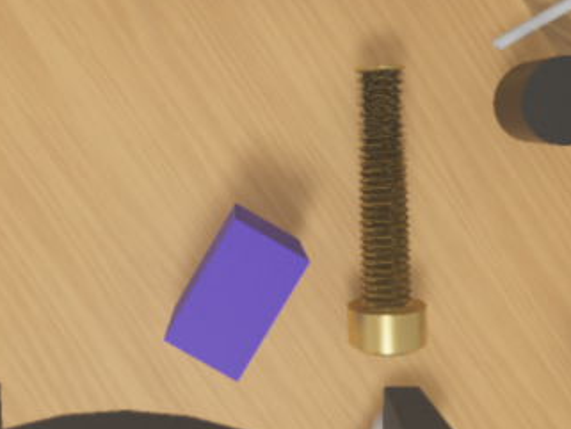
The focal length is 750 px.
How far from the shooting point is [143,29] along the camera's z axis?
0.966ft

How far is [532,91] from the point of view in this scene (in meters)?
0.28

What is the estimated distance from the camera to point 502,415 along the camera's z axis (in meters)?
0.33

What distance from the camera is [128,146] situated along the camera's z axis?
0.30m

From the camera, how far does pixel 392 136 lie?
0.935ft

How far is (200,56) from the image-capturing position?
0.30 m

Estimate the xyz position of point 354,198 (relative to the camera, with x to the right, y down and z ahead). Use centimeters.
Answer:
(2.8, -0.7, 30.9)

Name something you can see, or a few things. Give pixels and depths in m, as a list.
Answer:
- cylinder [554,100]: 0.278 m
- block [237,292]: 0.264 m
- bolt [385,226]: 0.287 m

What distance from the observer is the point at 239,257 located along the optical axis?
262 millimetres

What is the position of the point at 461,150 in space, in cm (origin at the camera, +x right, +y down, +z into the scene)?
(7.1, -2.6, 30.9)

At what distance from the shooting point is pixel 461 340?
320mm
